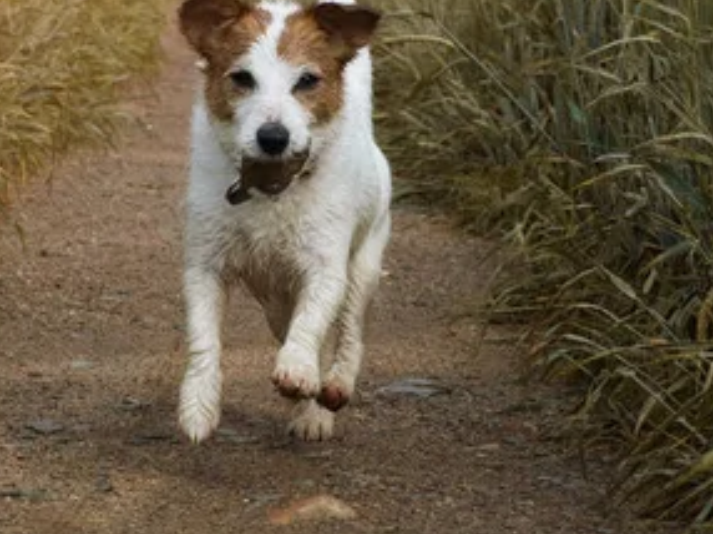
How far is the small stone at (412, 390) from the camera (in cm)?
500.4
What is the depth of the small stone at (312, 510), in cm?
394.5
